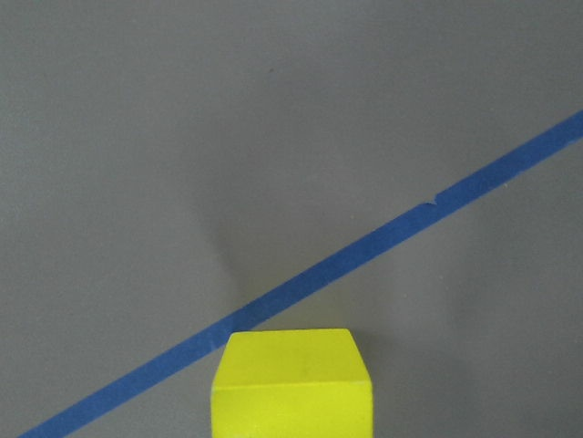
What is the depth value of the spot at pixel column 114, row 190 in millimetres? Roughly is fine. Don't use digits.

one hundred seventy-one millimetres

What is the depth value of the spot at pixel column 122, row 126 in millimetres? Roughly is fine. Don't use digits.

one hundred sixty-nine millimetres

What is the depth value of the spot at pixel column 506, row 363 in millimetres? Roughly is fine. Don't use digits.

one hundred seventy-nine millimetres

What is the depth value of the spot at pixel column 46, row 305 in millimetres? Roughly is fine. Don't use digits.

one hundred seventy-five millimetres

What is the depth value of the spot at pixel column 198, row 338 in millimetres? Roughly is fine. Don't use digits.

one hundred seventy-six millimetres

